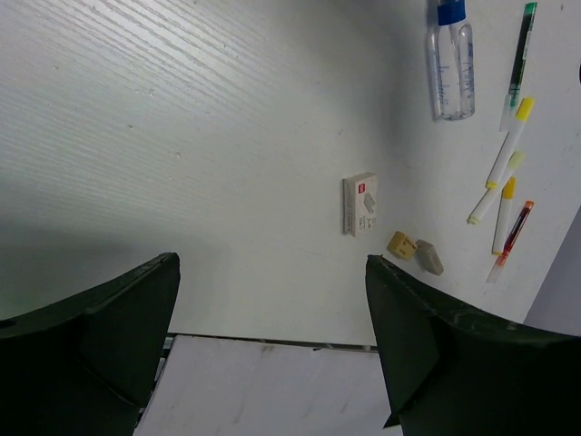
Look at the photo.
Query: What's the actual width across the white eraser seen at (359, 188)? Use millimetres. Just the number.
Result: 32
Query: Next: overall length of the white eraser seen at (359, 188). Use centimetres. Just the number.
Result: 5.5
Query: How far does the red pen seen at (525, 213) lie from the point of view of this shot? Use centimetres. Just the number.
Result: 55.4
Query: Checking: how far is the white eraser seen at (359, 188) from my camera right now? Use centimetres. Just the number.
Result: 32.3
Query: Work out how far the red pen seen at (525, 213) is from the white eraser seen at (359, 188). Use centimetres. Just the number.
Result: 38.7
